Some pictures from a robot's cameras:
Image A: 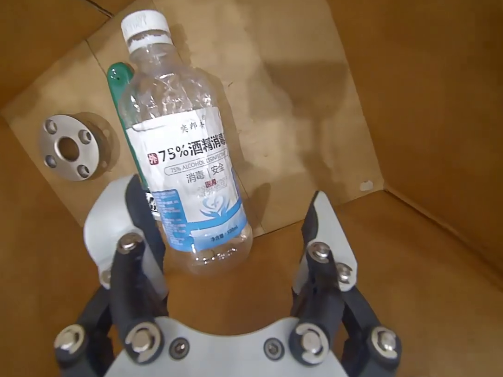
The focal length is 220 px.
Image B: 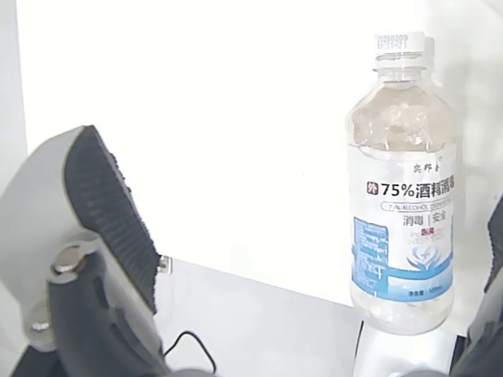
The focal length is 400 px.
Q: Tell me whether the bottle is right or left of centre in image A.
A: Left
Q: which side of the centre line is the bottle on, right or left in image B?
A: Right
